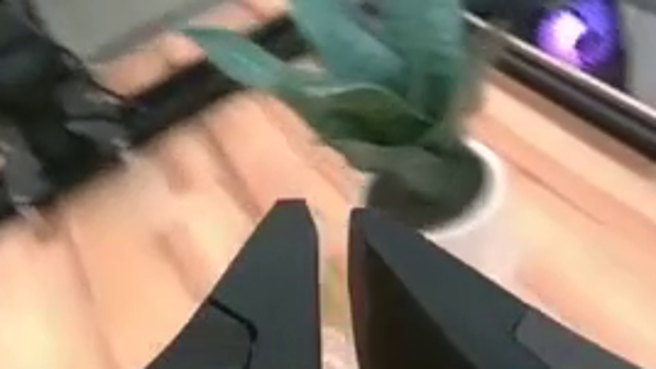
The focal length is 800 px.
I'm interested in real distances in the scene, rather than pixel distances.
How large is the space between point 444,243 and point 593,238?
4.84 inches

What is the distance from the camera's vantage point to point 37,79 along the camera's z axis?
0.686 m

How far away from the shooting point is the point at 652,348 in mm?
473

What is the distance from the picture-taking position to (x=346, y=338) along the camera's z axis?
96 mm

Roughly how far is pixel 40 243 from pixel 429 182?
0.393m

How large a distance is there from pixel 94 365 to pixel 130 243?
0.123 metres

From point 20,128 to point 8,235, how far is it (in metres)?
0.102

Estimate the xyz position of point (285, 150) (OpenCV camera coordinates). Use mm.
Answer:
(-40, -31, 706)

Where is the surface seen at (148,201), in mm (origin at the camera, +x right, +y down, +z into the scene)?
(-162, 15, 706)

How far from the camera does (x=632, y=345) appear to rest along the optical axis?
47.7 centimetres

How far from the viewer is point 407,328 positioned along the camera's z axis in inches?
3.10

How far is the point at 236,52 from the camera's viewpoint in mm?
456

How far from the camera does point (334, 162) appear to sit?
67.4cm

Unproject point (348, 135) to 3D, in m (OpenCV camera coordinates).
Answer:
(0.009, -0.026, 0.412)

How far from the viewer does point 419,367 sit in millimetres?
76

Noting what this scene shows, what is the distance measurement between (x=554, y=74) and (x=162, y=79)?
0.397 metres

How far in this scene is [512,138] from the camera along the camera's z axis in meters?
0.637
